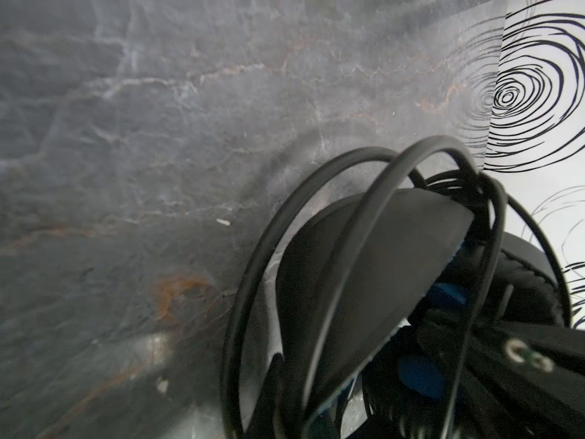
How far away from the viewer does the surface at <393, 94> sit?
(1) 172 mm
(2) 107 mm
(3) 447 mm
(4) 278 mm
1
How far off is the surface at <139, 164> from whoever took this picture?
(1) 66 mm
(2) 132 mm
1
Using depth, how far is the surface at <139, 164> from the surface at <106, 229> (millimetres)?
18 mm.
The surface at <217, 149> is how far from the camera?
(1) 83 mm
(2) 173 mm
(3) 250 mm
(4) 119 mm
1
Which object, the surface at <320, 31> or the surface at <106, 229>, has more distance to the camera?
(1) the surface at <320, 31>
(2) the surface at <106, 229>
1
Estimate the distance from the camera to the surface at <289, 162>.
(1) 14 mm
(2) 55 mm
(3) 107 mm
(4) 28 mm
3
